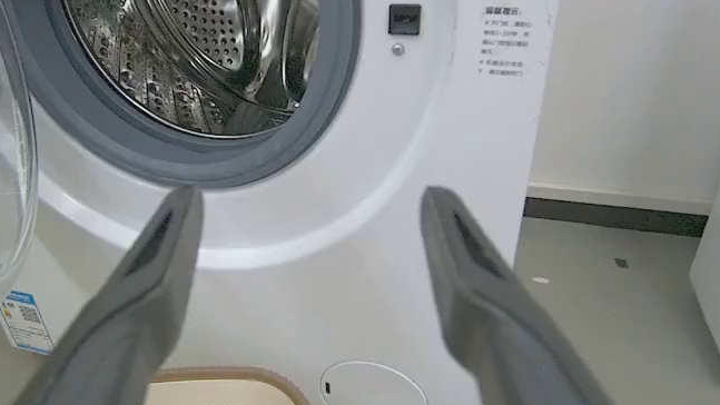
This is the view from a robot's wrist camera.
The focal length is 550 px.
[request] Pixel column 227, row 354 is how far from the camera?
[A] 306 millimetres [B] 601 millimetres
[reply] [B] 601 millimetres
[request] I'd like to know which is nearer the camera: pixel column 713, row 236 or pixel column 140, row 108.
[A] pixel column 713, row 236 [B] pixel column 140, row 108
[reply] [B] pixel column 140, row 108
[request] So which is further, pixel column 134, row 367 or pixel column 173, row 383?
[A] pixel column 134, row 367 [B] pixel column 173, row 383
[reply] [B] pixel column 173, row 383
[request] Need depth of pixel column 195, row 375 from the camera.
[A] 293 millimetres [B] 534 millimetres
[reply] [B] 534 millimetres
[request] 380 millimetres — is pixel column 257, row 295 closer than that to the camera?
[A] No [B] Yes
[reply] [A] No
